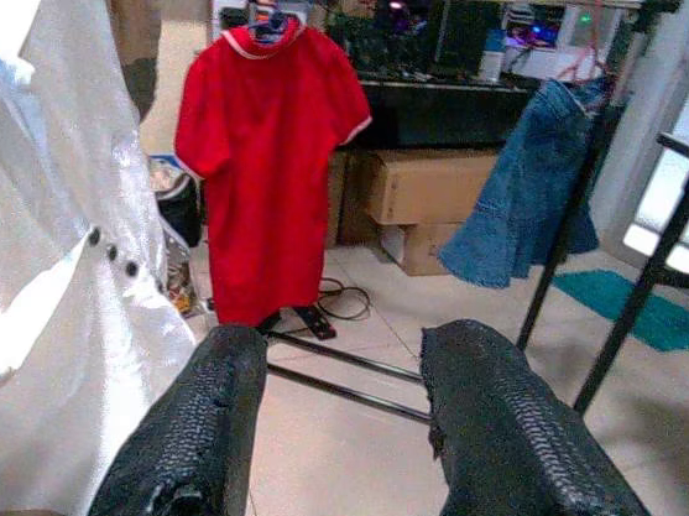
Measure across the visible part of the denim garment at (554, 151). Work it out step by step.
Physical size ≈ 40.9 cm
Edge pixels: (477, 284), (597, 79)
Size in pixels = sqrt((597 - 477)^2 + (284 - 79)^2) = 238 px
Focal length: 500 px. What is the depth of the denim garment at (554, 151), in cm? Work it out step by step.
Distance from the camera = focal length * physical size / size in pixels = 500 * 40.9 / 238 = 85.9 cm
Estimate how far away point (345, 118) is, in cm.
108.1
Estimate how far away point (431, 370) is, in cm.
9.3
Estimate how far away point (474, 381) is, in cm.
7.8
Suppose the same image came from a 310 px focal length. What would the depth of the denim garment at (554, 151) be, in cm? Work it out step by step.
Distance from the camera = focal length * physical size / size in pixels = 310 * 40.9 / 238 = 53.3 cm
